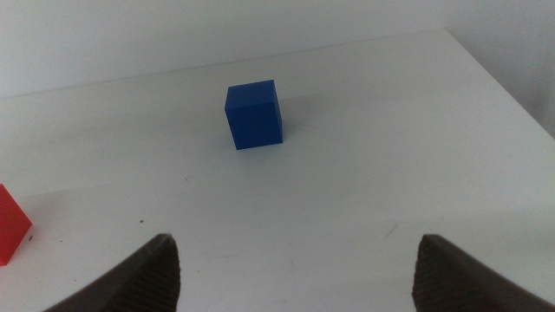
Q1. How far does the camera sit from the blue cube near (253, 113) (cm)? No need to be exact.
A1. 40cm.

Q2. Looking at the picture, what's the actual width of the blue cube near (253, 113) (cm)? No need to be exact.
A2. 5cm.

